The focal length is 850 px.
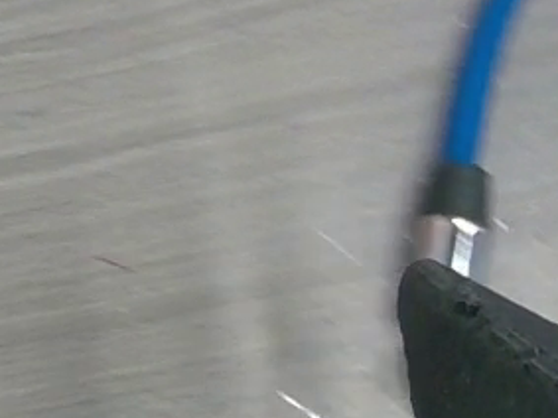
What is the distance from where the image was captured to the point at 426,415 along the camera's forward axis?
0.140m

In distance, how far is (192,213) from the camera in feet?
1.045

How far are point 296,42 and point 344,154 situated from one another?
4.7cm

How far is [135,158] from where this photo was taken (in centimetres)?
32.0

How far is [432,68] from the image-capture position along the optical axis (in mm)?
335

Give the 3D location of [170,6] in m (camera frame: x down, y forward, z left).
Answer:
(-0.079, 0.330, 0.043)

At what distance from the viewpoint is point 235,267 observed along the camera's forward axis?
317 mm

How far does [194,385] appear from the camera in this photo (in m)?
0.309

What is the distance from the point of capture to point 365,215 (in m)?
0.324

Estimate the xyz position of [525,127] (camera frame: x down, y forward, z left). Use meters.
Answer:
(-0.031, 0.335, -0.091)

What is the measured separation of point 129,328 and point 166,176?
58 mm

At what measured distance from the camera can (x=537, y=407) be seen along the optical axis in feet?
0.332

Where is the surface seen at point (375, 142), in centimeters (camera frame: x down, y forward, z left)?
(-2.5, 32.9, -3.5)

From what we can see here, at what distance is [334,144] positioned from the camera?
12.88 inches
